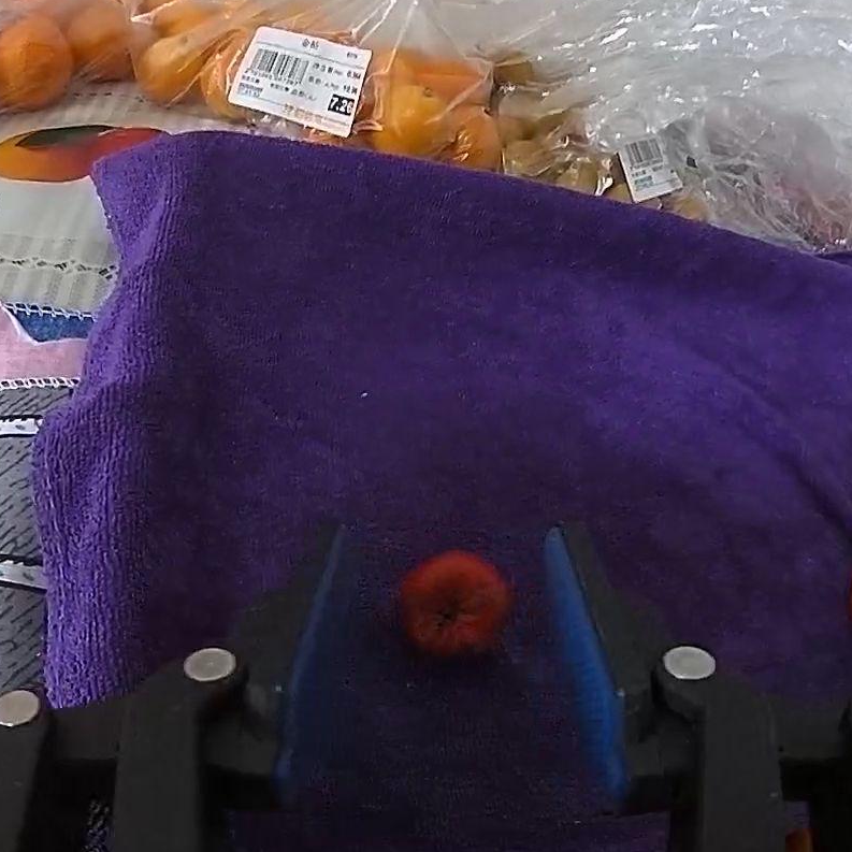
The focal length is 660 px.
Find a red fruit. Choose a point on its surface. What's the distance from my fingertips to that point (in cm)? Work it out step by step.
Where the fingertips would meet: at (447, 544), depth ≈ 13.1 cm
Red fruit: at (456, 597), depth ≈ 13.2 cm
Ahead = object depth − fingertip depth = 13.2 − 13.1 = 0.1 cm
Right of the fingertips ≈ 0.2 cm
Down from the fingertips ≈ 1.2 cm
Distance = √(ahead² + right² + down²) = √(0.1² + 0.2² + 1.2²) = 1.2 cm
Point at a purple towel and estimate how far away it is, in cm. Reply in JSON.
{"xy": [419, 355], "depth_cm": 19.8}
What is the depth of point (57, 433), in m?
0.11
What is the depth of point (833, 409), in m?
0.25
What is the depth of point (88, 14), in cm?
23.5
